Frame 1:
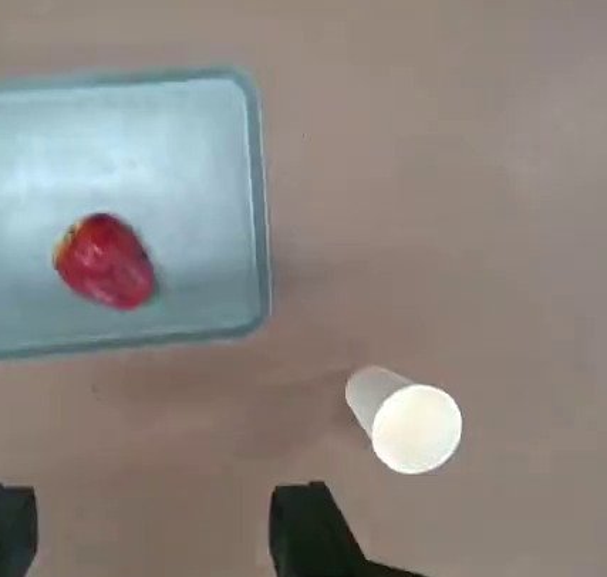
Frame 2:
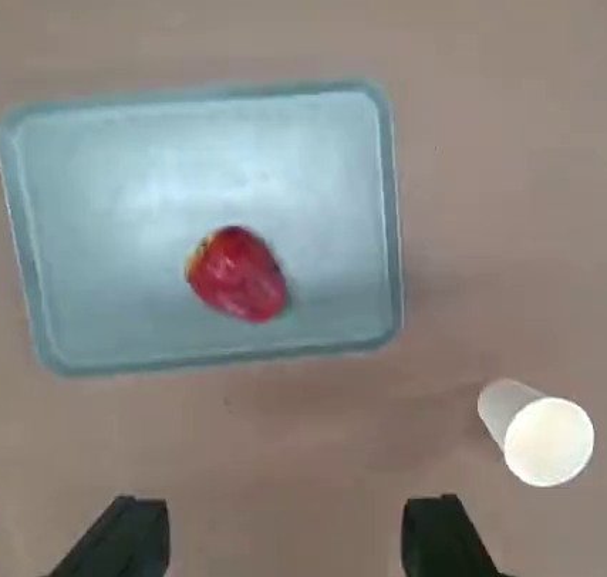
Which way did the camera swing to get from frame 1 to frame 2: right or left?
left
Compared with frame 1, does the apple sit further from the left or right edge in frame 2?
left
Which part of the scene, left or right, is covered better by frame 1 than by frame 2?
right
